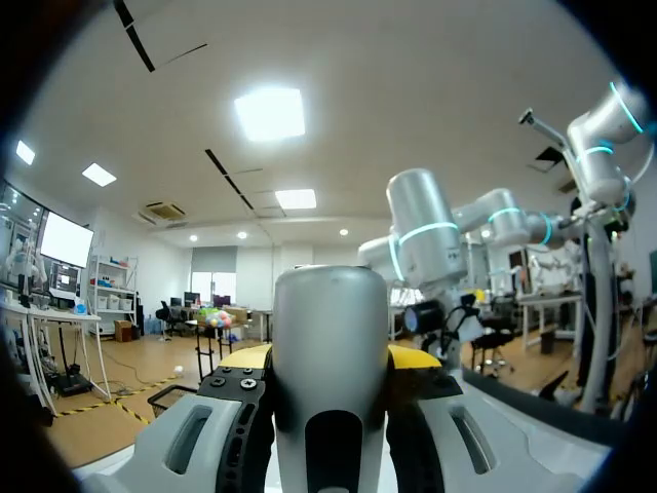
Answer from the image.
What distance separates the spot at (237,198) from the camera?
a. 5.70 m b. 1.87 m c. 3.26 m
c
is the spot at (360,76) nearer to camera compared to the spot at (421,191)
a. No b. Yes
a
If you measured from the camera, would the spot at (177,154) or the spot at (183,323) be closer?
a. the spot at (183,323) b. the spot at (177,154)
b
Would the spot at (228,243) be more than 10 m from the camera in this shot?
a. Yes b. No
b
What distance is the spot at (474,192) from the camera at?
a. 3.13 m b. 9.59 m c. 6.60 m d. 4.54 m
a
How far is the spot at (177,154) away from the spot at (228,243)?
a. 2.43 m b. 3.43 m
b
